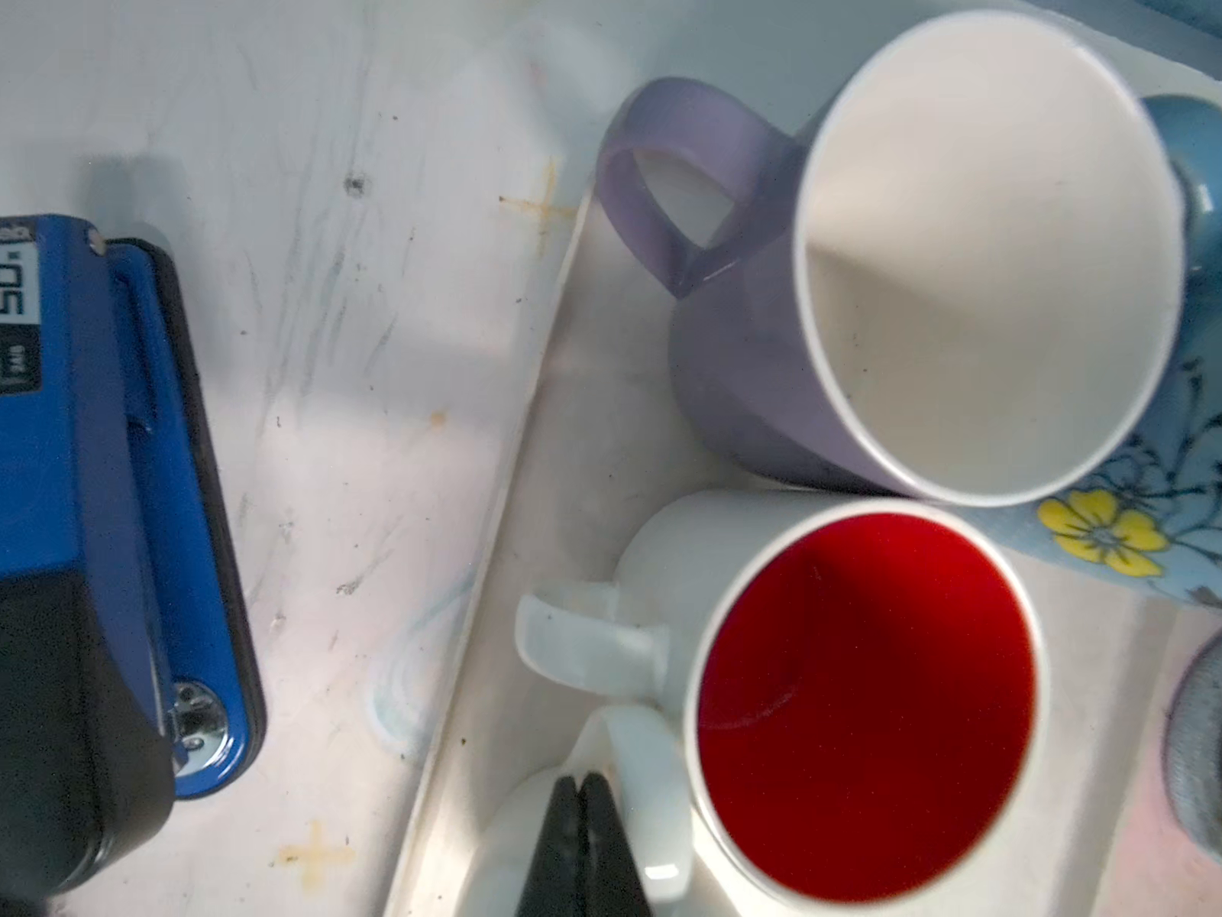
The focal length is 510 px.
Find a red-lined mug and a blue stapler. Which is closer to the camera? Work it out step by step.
Red-lined mug: at (822, 628), depth ≈ 18.0 cm
Blue stapler: at (105, 682), depth ≈ 11.5 cm
Comparison: 11.5 < 18.0
Answer: blue stapler
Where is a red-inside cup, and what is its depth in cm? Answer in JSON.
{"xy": [868, 682], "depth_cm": 15.5}
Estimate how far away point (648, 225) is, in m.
0.144
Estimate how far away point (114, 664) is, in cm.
11.8
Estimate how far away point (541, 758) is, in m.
0.181
